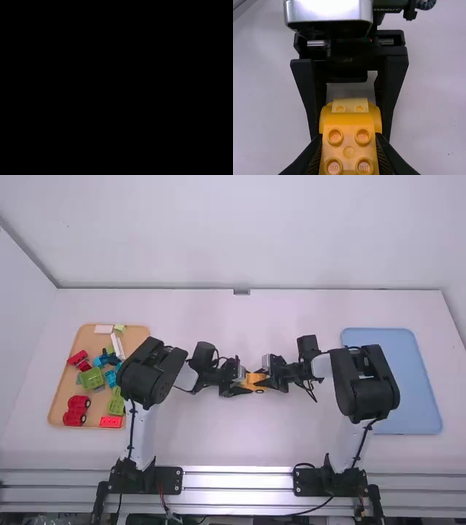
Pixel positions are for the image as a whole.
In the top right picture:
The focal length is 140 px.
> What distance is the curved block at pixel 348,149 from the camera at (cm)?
I'd say 8.5 cm.
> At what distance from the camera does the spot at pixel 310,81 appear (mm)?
Roughly 118 mm from the viewpoint.
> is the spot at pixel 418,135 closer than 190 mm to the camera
yes
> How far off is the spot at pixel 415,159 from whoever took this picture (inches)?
Estimated at 5.2 in.
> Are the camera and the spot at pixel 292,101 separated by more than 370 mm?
no
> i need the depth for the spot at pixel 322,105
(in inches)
It's roughly 5.5 in from the lens.
